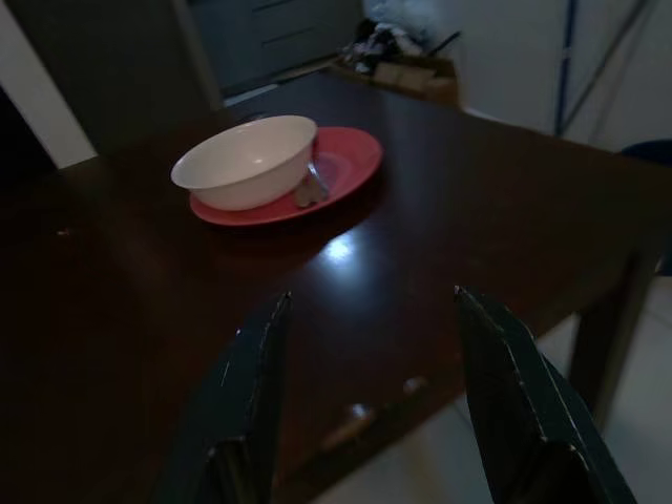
Input: Can you estimate how far the surface at (264, 445) is from the surface at (270, 360) in m?
Output: 0.016
Input: What's the additional depth of the surface at (639, 248) compared with the surface at (425, 348) in m?
Output: 0.048
Input: Say the depth of the surface at (229, 186). (Unit: m)
Output: 0.397
Input: How much more depth does the surface at (331, 361) have than the surface at (270, 360) in m?
Output: 0.192
Input: Tell me if the surface at (538, 138) is beyond 0.23 m from the camera. Yes or no?
Output: yes
